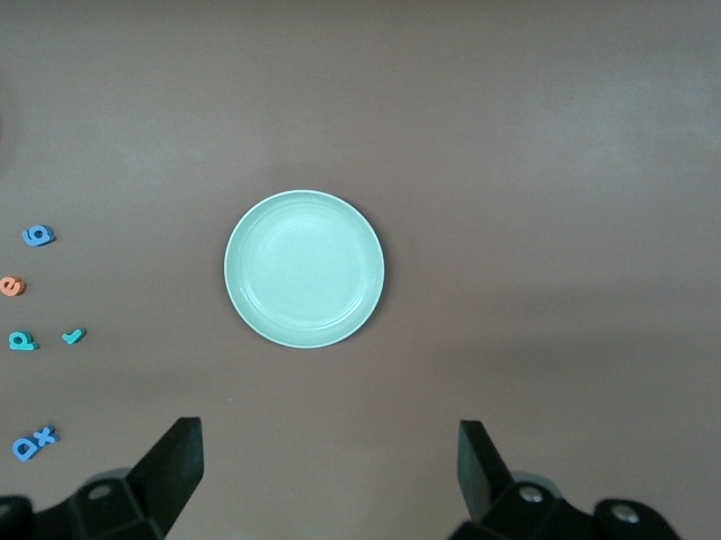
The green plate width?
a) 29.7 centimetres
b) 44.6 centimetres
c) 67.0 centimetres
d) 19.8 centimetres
d
